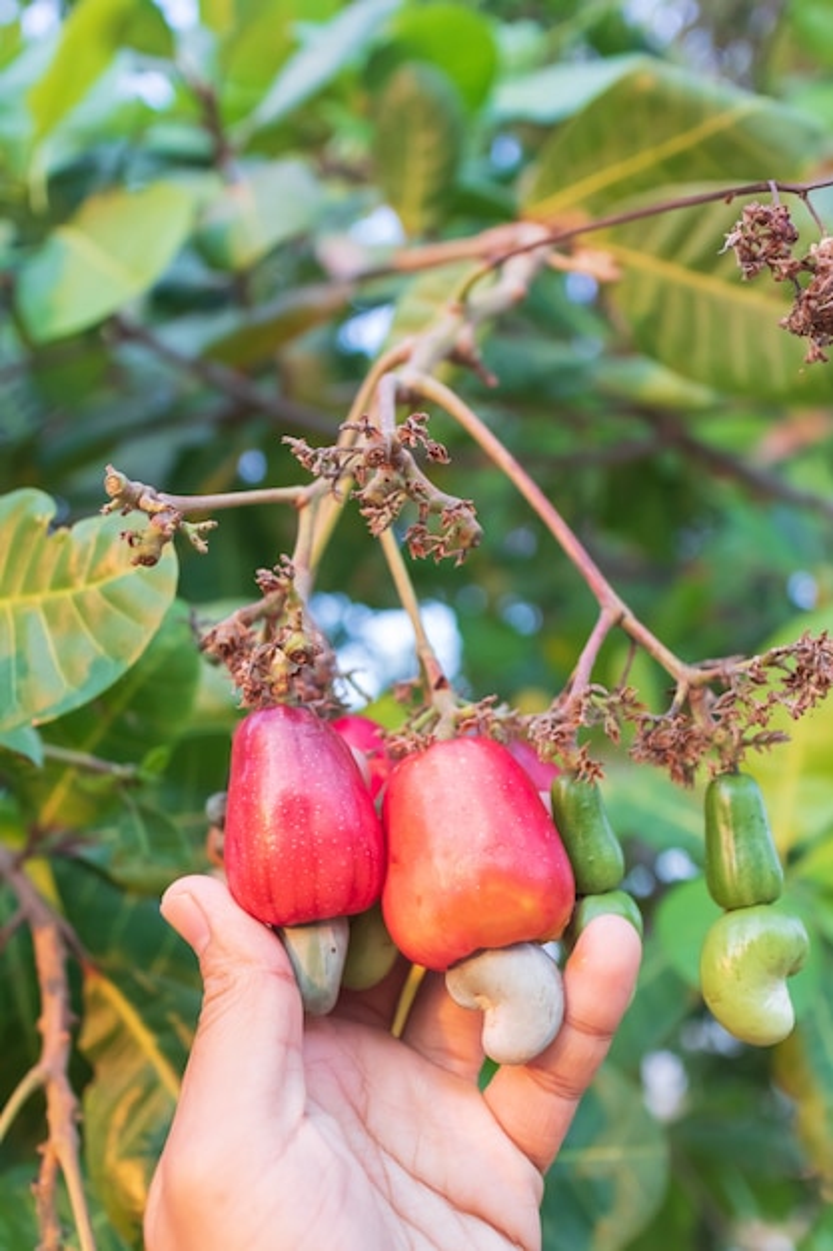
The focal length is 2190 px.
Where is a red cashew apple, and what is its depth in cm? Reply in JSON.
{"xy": [470, 854], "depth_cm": 59.7}
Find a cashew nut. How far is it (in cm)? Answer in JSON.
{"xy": [752, 972], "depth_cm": 61.3}
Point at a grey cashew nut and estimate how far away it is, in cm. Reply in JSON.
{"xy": [512, 1000], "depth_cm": 60.6}
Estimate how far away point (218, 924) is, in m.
0.61
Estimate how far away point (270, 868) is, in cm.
59.9
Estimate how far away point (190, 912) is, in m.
0.62
